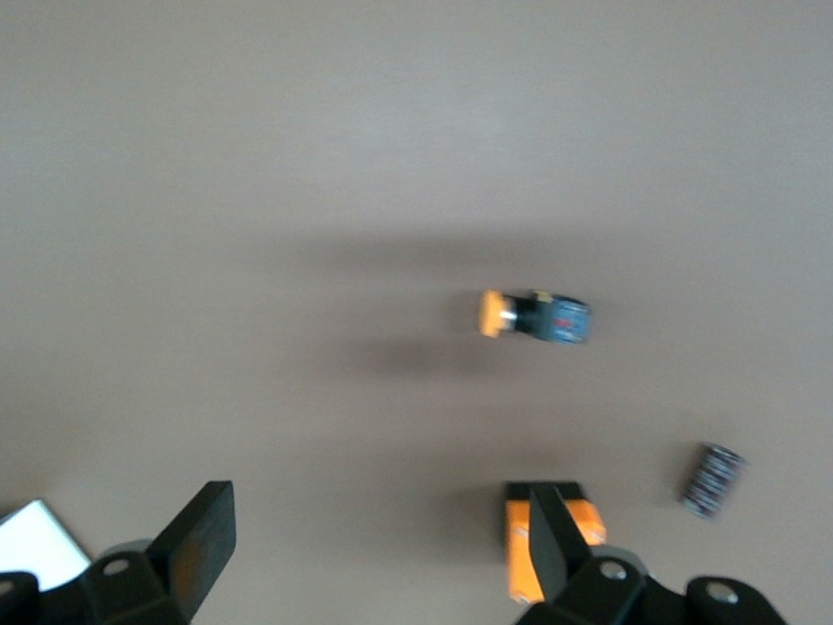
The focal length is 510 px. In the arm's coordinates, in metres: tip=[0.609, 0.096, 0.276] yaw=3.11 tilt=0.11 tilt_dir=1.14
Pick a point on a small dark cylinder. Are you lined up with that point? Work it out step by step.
Small dark cylinder: at (712, 481)
Going straight down, the gripper lands at: (417, 314)
Gap right in the image ≈ 0.264 m
Gap up in the image ≈ -0.153 m
Image right, in the arm's axes = (cos(yaw), sin(yaw)) = (cos(3.11), sin(3.11)) = (-1.000, 0.032)
Image up, in the arm's axes = (-sin(yaw), cos(yaw)) = (-0.032, -1.000)
Move = gap right × image right + gap up × image up = 0.264 × (-1.000, 0.032) + (-0.153) × (-0.032, -1.000) = (-0.259, 0.161) m
Target = tip + move = (0.609, 0.096) + (-0.259, 0.161) = (0.350, 0.257) m
Length of the move = √((-0.259)² + 0.161²) = 0.305 m
Lined up (within 0.02 m)? 0.305 ≥ 0.02, so no
